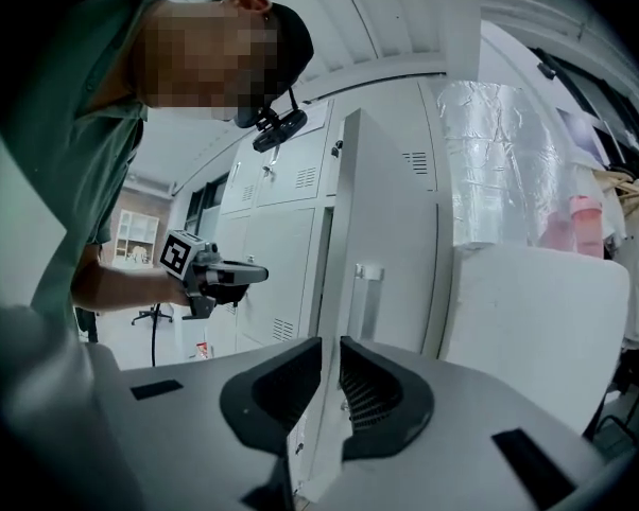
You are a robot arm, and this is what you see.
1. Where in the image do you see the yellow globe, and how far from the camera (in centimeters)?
Yellow globe not visible
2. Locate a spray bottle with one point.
Not found
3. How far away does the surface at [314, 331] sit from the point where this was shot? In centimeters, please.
37.5
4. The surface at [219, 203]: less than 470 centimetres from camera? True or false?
True
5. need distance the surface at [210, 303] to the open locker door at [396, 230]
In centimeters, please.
31.2
